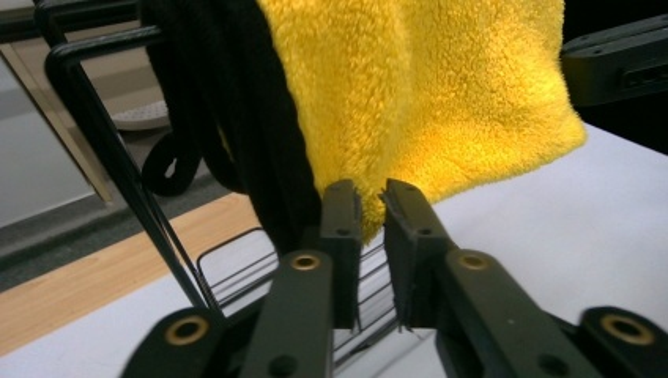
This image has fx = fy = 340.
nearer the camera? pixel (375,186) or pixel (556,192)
pixel (375,186)
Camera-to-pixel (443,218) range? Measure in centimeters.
39.0 cm
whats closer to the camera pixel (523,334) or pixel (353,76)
pixel (523,334)
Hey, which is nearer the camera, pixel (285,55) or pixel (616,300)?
pixel (285,55)
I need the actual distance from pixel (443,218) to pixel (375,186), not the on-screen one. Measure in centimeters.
30.5 cm
